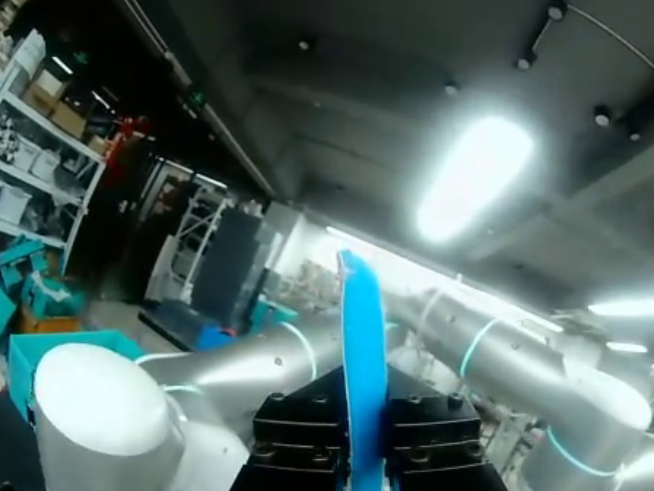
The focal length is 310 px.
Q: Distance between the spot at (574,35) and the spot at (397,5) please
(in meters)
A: 1.28 m
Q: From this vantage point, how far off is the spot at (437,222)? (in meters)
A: 3.75 m
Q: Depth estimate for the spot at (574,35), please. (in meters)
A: 1.10 m
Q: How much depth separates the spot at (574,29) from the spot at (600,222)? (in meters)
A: 1.20 m
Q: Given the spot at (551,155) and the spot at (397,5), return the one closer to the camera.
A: the spot at (397,5)
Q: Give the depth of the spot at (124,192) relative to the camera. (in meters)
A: 2.43 m
